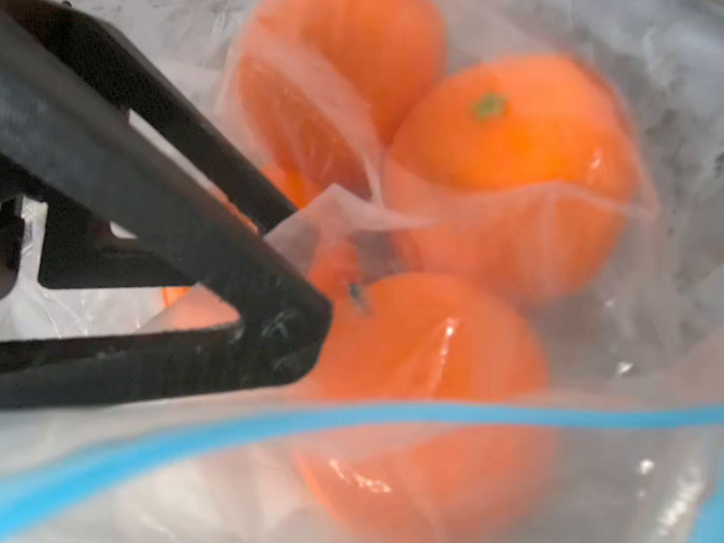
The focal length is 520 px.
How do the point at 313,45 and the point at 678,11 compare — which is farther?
the point at 678,11

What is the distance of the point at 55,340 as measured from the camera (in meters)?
0.08

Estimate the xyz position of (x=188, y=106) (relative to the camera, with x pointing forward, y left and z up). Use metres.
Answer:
(0.116, 0.040, 0.034)

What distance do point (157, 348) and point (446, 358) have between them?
75mm

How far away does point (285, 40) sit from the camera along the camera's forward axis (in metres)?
0.18

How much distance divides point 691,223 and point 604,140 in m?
0.04

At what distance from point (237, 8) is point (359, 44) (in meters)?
0.19

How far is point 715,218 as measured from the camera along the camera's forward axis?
7.48 inches

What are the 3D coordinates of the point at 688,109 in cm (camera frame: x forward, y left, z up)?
(21.1, -11.0, 5.0)

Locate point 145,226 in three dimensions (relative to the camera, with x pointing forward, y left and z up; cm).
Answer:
(7.0, 3.1, 0.6)

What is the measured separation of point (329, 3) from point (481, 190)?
0.243 feet

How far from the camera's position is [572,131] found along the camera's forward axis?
0.560 ft

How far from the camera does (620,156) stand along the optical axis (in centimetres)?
17.5

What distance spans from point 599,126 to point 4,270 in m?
0.16

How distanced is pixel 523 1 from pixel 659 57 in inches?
2.53

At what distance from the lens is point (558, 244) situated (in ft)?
0.54

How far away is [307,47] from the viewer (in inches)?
6.93

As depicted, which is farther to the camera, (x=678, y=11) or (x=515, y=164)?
(x=678, y=11)

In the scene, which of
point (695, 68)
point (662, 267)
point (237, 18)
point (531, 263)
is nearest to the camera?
point (531, 263)

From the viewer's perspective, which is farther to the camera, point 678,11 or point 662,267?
point 678,11

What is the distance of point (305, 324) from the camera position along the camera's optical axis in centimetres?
8.7

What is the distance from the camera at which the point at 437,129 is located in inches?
7.09

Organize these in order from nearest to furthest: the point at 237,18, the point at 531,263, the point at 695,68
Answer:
the point at 531,263 → the point at 695,68 → the point at 237,18
